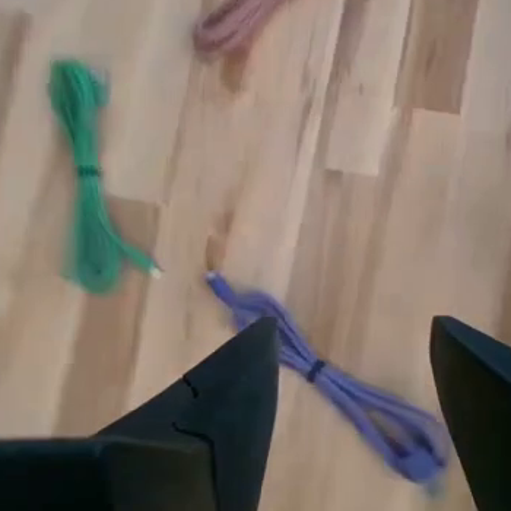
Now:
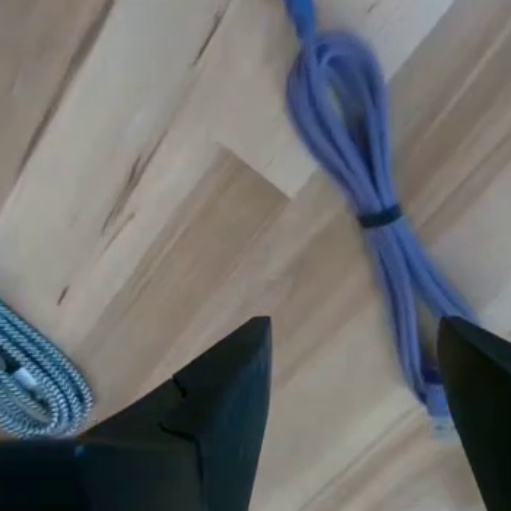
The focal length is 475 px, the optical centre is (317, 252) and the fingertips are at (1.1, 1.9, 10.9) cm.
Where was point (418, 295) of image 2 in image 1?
[365, 407]
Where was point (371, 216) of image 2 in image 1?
[309, 373]
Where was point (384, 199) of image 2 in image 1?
[309, 360]
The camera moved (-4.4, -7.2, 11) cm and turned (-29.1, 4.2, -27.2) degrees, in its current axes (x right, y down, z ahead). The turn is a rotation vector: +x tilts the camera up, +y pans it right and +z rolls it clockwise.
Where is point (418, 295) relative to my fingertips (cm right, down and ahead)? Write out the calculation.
Match in image 1: (365, 407)
Lens distortion: small
With the camera's turn undone = (365, 407) rotated by (29.1, -4.2, 27.2) degrees = (312, 165)
Shift in y = 165 - 295 = -130 px
Pixels from centre = 165 - 252 = -87 px
Depth = (focal length · move down - pixels from centre · move ahead) / shift = (475 · (-7.2) - (-87) · 11) / (-130) = (-3420 - (-957)) / (-130) = -2463 / (-130) = 18.9 cm
Right of the camera = (x - centre x) · depth / focal length = (418 - 317) · 18.9 / 475 = 4.0 cm
Down from the camera = (y - centre y) · depth / focal length = (295 - 252) · 18.9 / 475 = 1.7 cm
From the fingertips = (right, down, depth) - fingertips = (4.0, 1.7, 18.9) - (1.1, 1.9, 10.9) = (2.9, -0.2, 8.0) cm
Between the fingers? no
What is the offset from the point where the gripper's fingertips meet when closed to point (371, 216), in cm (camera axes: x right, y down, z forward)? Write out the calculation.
Match in image 1: (309, 373)
Lens distortion: small
With the camera's turn undone = (309, 373) rotated by (29.1, -4.2, 27.2) degrees = (277, 109)
Shift in y = 109 - 216 = -107 px
Pixels from centre = 109 - 252 = -143 px
Depth = (focal length · move down - pixels from centre · move ahead) / shift = (475 · (-7.2) - (-143) · 11) / (-107) = (-3420 - (-1573)) / (-107) = -1847 / (-107) = 17.3 cm
Right of the camera = (x - centre x) · depth / focal length = (371 - 317) · 17.3 / 475 = 2.0 cm
Down from the camera = (y - centre y) · depth / focal length = (216 - 252) · 17.3 / 475 = -1.3 cm
From the fingertips = (right, down, depth) - fingertips = (2.0, -1.3, 17.3) - (1.1, 1.9, 10.9) = (0.9, -3.2, 6.4) cm
Between the fingers? no
